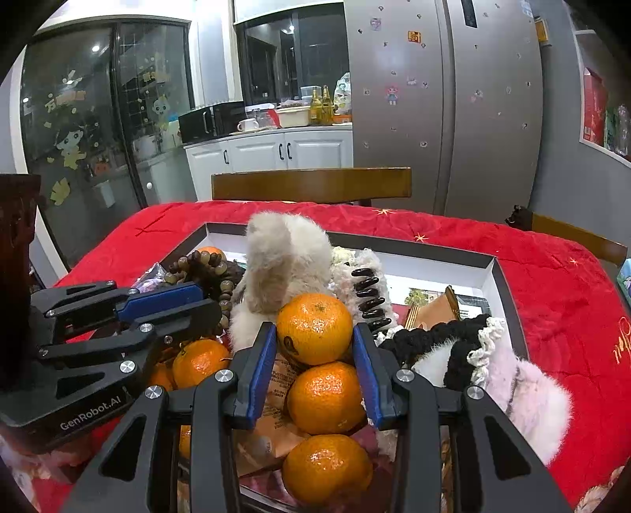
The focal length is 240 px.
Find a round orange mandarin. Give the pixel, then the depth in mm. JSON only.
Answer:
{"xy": [314, 328], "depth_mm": 110}

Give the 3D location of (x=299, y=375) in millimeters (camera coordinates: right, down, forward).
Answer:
(-8, 55, 115)

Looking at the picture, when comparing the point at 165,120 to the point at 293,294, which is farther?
the point at 165,120

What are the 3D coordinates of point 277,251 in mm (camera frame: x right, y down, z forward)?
(-18, -8, 113)

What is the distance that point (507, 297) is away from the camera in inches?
5.68

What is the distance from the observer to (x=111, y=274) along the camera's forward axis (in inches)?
10.44

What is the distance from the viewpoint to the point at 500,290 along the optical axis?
15.8 centimetres

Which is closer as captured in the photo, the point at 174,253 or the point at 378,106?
the point at 174,253

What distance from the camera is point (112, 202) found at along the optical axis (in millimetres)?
1202

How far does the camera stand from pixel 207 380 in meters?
0.071

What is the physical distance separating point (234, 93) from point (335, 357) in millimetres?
2201

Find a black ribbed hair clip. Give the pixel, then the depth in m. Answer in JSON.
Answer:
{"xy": [371, 300], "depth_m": 0.132}

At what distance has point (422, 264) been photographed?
0.205m

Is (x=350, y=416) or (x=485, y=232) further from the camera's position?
(x=485, y=232)

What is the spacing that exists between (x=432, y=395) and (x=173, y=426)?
0.086m

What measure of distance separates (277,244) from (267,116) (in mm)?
1777

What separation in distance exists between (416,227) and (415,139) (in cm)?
79.8

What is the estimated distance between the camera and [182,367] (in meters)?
0.119

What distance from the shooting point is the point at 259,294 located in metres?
0.129
